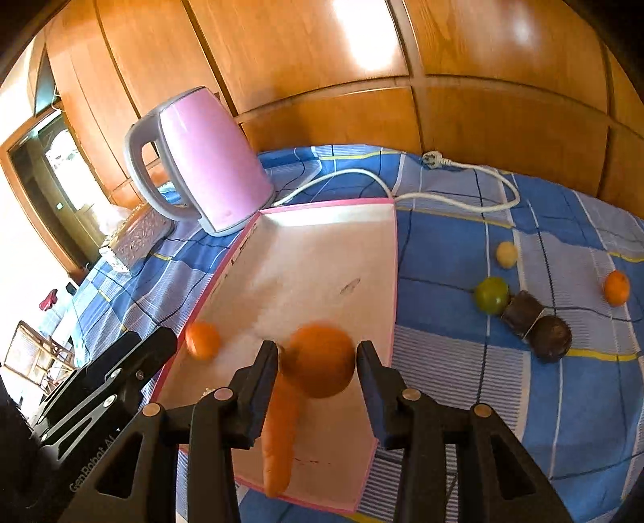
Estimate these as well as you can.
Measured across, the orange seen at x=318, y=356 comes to 34 millimeters.
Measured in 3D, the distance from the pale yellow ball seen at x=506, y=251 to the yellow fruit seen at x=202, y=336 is 309 millimeters.
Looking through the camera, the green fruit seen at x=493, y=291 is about 164 millimeters away.
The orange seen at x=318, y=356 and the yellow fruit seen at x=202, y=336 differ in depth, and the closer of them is the orange.
